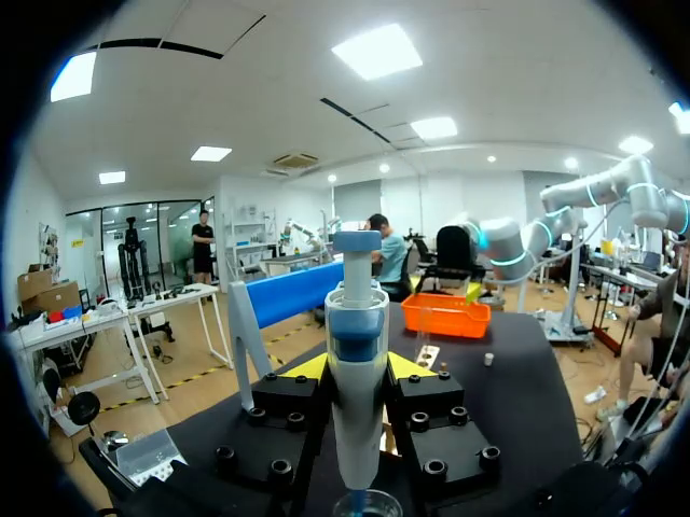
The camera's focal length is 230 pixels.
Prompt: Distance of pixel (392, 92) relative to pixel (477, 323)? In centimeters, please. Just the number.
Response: 245.8

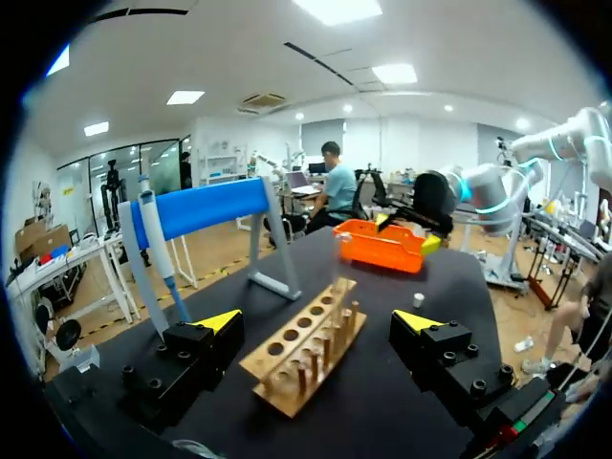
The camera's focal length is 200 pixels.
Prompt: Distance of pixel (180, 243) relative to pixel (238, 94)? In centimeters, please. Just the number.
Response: 291.8

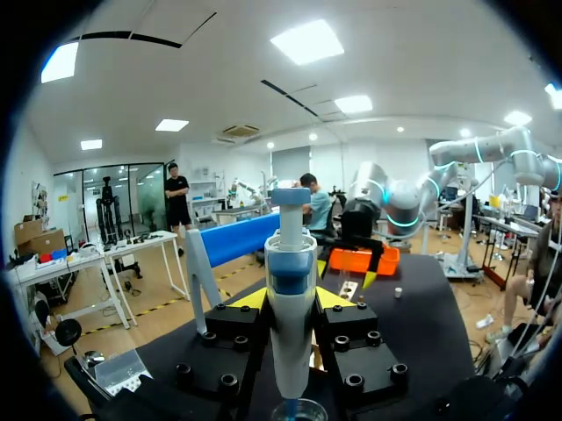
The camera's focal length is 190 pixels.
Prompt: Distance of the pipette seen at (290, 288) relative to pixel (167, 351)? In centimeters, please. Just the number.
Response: 43.1

